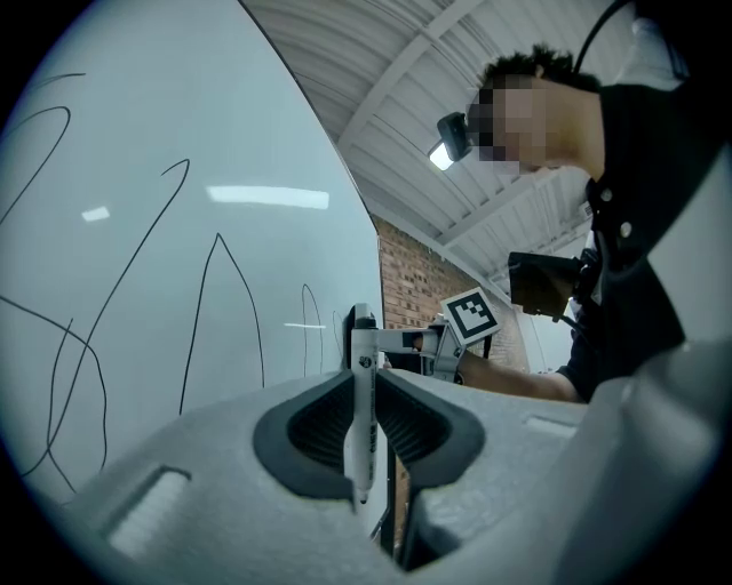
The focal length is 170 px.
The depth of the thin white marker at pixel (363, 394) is 99 millimeters.
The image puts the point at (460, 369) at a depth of 203 millimeters.
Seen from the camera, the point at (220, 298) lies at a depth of 99 millimeters.
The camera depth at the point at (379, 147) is 1297 millimeters.
